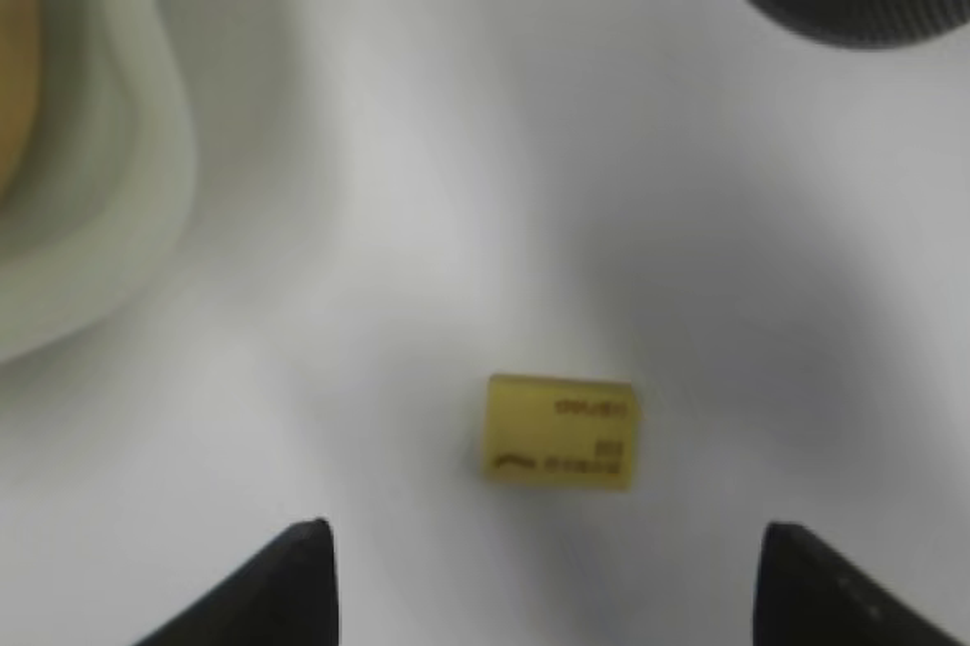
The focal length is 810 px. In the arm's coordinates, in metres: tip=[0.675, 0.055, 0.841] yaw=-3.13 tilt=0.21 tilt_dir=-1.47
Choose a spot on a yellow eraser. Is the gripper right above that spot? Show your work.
Yellow eraser: at (556, 431)
Spot straight below the gripper: (542, 476)
Error right in the picture ≈ 0.003 m
Error up in the picture ≈ 0.010 m
Picture right, in the arm's axes = (cos(yaw), sin(yaw)) = (cos(-3.13), sin(-3.13)) = (-1.000, -0.012)
Picture up, in the arm's axes = (-sin(yaw), cos(yaw)) = (0.012, -1.000)
Move = error right · picture right + error up · picture up = 0.003 · (-1.000, -0.012) + 0.010 · (0.012, -1.000) = (-0.003, -0.010) m
Goal = tip + move = (0.675, 0.055) + (-0.003, -0.010) = (0.672, 0.045) m
Distance to move = √((-0.003)² + (-0.010)²) = 0.010 m
Lined up (within 0.02 m)? 0.010 < 0.02, so yes
